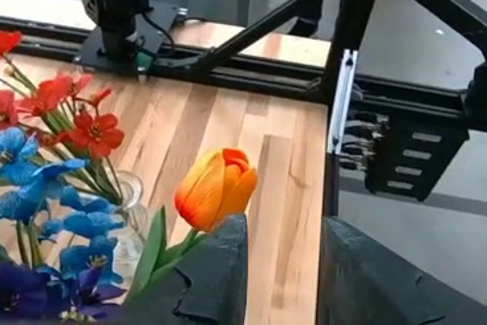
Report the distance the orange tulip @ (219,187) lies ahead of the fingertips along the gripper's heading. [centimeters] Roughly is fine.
8 centimeters
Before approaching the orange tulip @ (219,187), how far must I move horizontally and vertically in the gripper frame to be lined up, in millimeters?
Left by 25 millimeters / down by 22 millimeters
